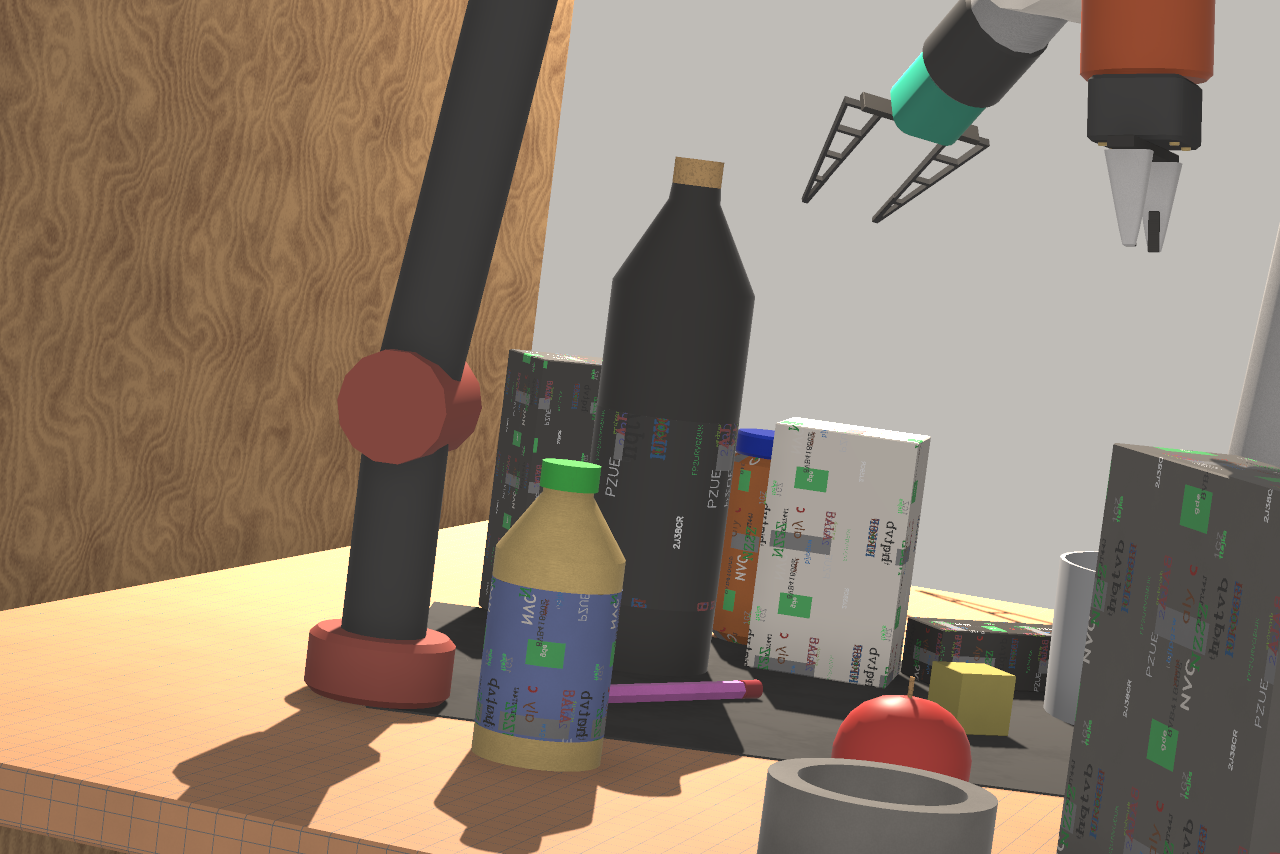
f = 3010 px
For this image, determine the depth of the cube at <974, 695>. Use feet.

5.7 ft

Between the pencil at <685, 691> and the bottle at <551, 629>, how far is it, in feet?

0.8 ft

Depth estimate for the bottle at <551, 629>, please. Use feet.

4.9 ft

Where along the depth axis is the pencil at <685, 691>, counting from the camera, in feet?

5.7 ft

